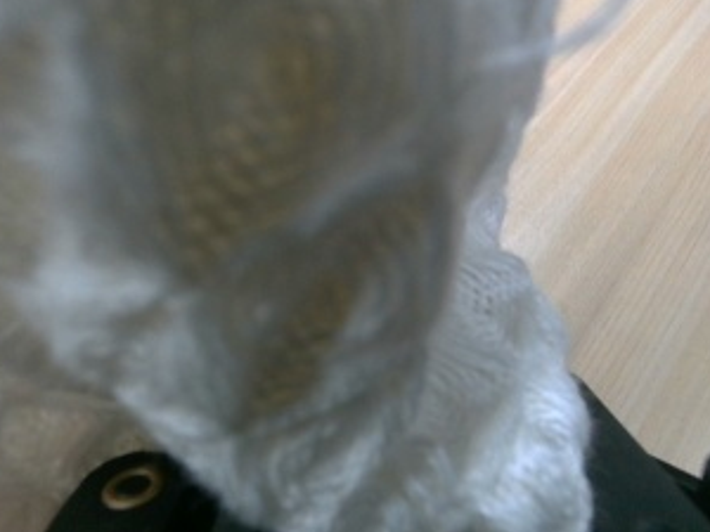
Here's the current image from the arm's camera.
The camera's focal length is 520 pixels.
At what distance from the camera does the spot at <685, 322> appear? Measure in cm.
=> 17.2 centimeters or so.
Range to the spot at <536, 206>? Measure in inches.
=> Estimated at 8.1 inches.
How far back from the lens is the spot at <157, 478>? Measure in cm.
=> That's 6.3 centimeters.
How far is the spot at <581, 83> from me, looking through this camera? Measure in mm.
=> Roughly 236 millimeters from the viewpoint.
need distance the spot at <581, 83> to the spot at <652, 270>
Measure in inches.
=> Approximately 3.9 inches.
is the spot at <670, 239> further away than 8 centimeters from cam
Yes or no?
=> Yes
